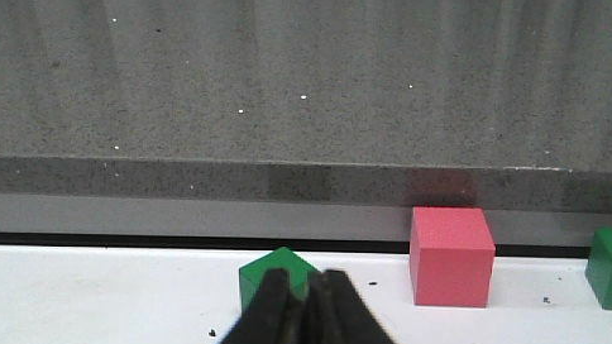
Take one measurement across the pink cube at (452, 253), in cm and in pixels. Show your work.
True size ≈ 8.2 cm
Opposite edges: (452, 208), (452, 305)
Size in the image = 305 - 208 = 97 px
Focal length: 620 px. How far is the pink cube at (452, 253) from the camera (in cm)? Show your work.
Distance = focal length · true size / size in the image = 620 · 8.2 / 97 = 52.4 cm
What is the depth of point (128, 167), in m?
0.557
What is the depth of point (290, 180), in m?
0.553
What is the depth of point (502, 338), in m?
0.487
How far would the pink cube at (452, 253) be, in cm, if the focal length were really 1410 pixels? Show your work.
Distance = focal length · true size / size in the image = 1410 · 8.2 / 97 = 119.2 cm
